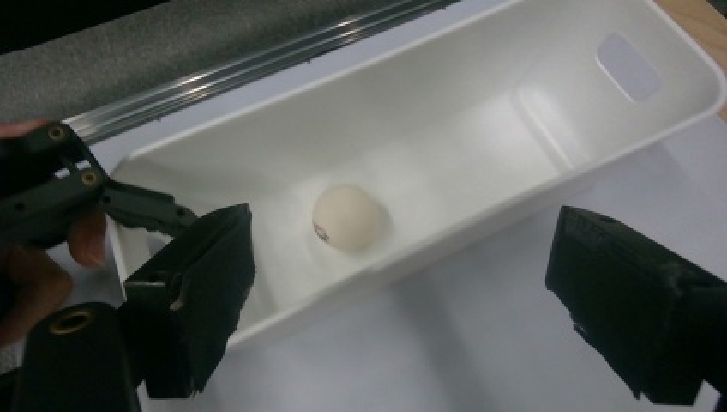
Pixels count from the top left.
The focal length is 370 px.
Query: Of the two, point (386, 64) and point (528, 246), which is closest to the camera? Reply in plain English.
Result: Point (386, 64), by the look of it.
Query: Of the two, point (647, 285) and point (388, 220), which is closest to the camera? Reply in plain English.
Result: Point (647, 285), by the look of it.
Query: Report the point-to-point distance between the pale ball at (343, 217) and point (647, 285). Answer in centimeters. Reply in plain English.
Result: Somewhere around 19.7 centimeters.
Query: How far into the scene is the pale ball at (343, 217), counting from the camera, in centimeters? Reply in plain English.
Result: That's 25.2 centimeters.
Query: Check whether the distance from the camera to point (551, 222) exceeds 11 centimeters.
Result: Yes.
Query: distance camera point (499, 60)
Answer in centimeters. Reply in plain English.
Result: Point (499, 60) sits about 24.2 centimeters away.
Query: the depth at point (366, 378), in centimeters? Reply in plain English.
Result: That's 22.0 centimeters.
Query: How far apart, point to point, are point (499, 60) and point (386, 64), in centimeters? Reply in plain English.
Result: Around 9.6 centimeters, point to point.
